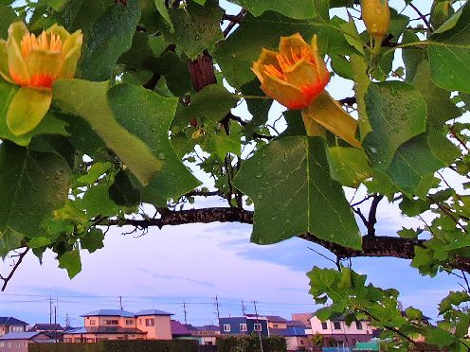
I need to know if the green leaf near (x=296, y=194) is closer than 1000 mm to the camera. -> yep
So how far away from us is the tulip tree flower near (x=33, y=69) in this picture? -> Somewhere near 736 mm.
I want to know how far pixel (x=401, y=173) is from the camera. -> Roughly 743 mm.
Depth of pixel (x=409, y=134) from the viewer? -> Pixel (x=409, y=134) sits about 743 mm away.
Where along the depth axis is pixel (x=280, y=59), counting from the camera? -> 745 mm or so.
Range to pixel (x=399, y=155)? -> Roughly 744 mm from the viewpoint.
